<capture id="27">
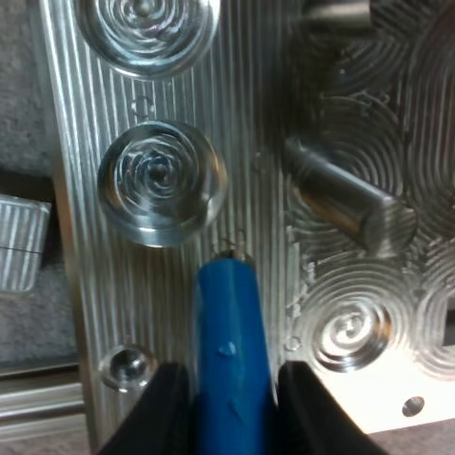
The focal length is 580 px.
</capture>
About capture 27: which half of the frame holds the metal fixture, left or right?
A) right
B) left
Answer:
B
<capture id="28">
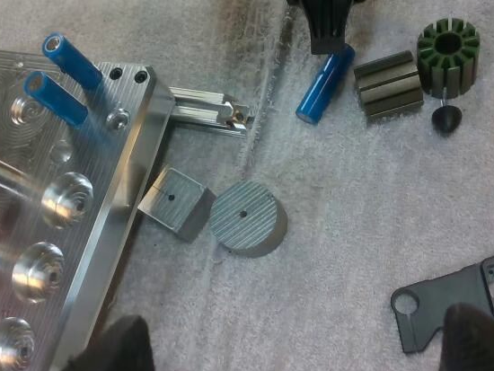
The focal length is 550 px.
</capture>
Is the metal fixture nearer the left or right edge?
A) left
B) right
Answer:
A
